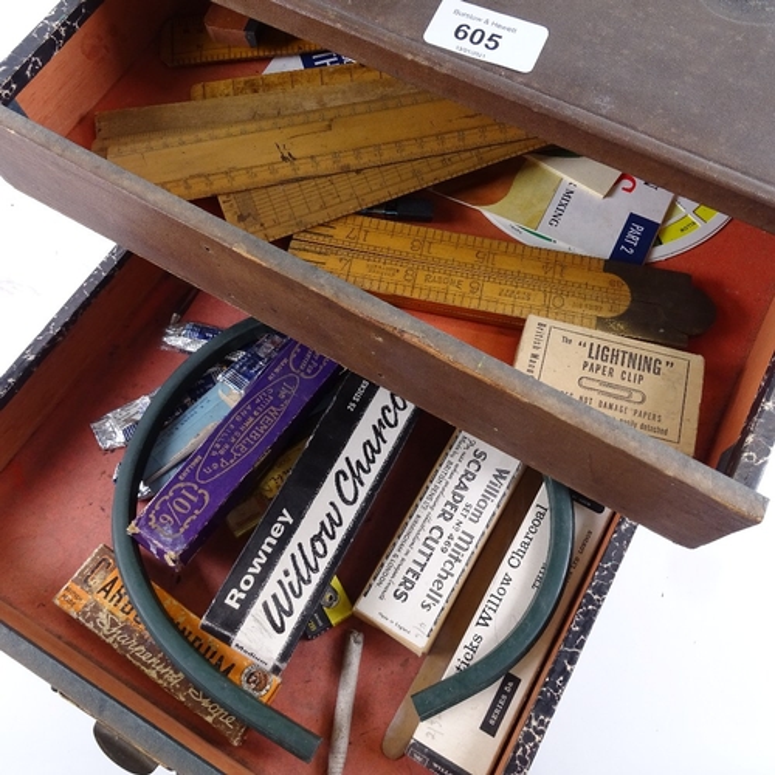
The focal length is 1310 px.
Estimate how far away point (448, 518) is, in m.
0.559
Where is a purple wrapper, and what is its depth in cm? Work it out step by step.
Location: (231, 456)
Edge pixels: (151, 552), (315, 352)
Size in pixels = √((315 - 151)² + (552 - 352)²) = 259 px
True size ≈ 10.8 cm
Depth = focal length × true size / size in pixels = 1310 × 10.8 / 259 = 54.6 cm
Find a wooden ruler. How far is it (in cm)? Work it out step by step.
Location: (304, 144)
Edge pixels: (93, 148), (543, 141)
Size in pixels = √((543 - 93)² + (148 - 141)²) = 450 px
True size ≈ 18.9 cm
Depth = focal length × true size / size in pixels = 1310 × 18.9 / 450 = 55.0 cm
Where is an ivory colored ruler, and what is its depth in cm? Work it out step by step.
Location: (506, 281)
Edge pixels: (292, 244), (713, 315)
Size in pixels = √((713 - 292)² + (315 - 244)²) = 427 px
True size ≈ 17.3 cm
Depth = focal length × true size / size in pixels = 1310 × 17.3 / 427 = 53.1 cm
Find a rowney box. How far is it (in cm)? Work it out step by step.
Location: (310, 523)
Edge pixels: (239, 650), (385, 389)
Size in pixels = √((385 - 239)² + (650 - 389)²) = 299 px
True size ≈ 12.3 cm
Depth = focal length × true size / size in pixels = 1310 × 12.3 / 299 = 53.9 cm
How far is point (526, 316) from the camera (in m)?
0.517
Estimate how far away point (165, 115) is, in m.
0.562
